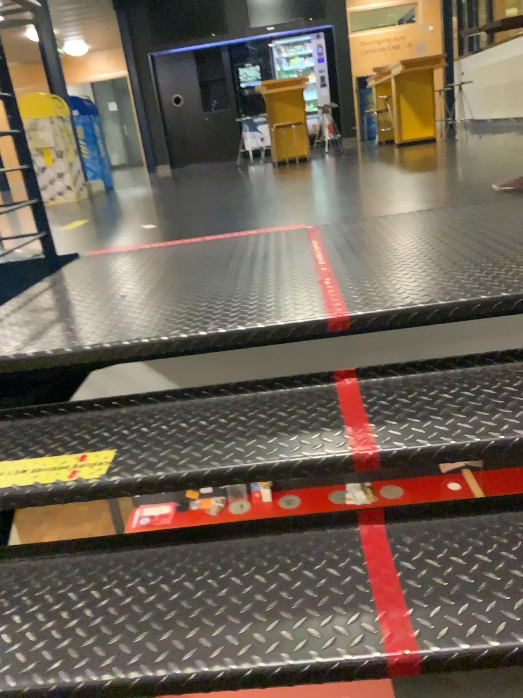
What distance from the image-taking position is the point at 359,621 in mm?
922

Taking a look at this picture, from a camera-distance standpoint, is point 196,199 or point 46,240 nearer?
point 46,240

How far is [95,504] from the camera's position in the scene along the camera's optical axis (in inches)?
45.7

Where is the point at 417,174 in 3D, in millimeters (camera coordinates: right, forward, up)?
(952, 3525, 1014)

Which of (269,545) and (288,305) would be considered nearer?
(269,545)

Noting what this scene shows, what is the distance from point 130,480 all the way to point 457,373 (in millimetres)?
766

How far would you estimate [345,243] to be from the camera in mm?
1972

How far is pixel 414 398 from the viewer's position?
124cm

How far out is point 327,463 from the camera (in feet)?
3.60

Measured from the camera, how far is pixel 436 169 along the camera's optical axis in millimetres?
3588

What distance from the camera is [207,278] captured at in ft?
5.85

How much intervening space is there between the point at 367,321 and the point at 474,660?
2.21 ft

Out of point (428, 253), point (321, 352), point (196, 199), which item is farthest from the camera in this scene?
point (196, 199)

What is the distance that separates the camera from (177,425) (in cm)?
127

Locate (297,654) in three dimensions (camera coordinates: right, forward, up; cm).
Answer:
(6, 88, -47)

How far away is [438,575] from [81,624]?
0.62 metres

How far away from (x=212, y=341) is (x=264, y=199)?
2103 millimetres

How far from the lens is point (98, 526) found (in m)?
1.17

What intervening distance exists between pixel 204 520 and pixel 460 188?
2.35 m

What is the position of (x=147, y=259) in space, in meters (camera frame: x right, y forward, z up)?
(-0.42, 2.17, 0.31)

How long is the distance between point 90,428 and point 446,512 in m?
0.78

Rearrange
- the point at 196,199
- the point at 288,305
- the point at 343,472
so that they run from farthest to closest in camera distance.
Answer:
the point at 196,199
the point at 288,305
the point at 343,472

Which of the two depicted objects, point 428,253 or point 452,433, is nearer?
point 452,433
